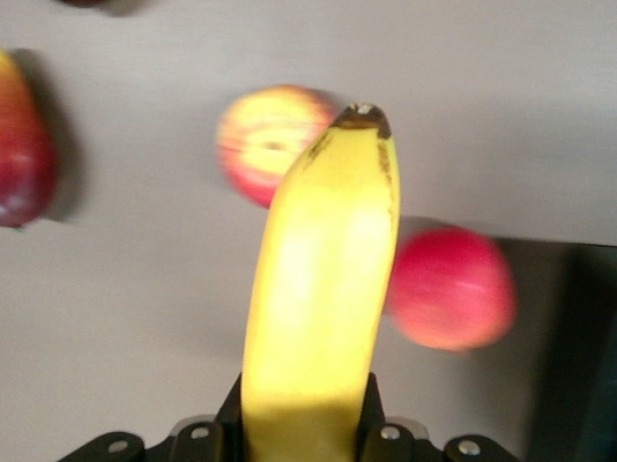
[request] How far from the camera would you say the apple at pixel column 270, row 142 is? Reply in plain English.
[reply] Depth: 9.9 in.
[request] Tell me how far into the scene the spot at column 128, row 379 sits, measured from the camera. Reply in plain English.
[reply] It's 15.6 in away.
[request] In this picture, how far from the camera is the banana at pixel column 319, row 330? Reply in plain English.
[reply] 4.6 in from the camera.
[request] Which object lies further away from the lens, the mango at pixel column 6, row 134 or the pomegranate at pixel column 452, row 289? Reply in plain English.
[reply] The mango is the more distant one.
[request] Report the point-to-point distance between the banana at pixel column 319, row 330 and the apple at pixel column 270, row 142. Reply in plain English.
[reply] About 6.2 in.
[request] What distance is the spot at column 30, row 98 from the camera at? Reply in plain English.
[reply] 12.5 in from the camera.
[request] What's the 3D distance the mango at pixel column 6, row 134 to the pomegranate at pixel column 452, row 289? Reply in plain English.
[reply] The distance is about 11.6 in.
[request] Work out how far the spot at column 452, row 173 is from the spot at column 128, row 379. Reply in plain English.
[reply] About 12.6 in.
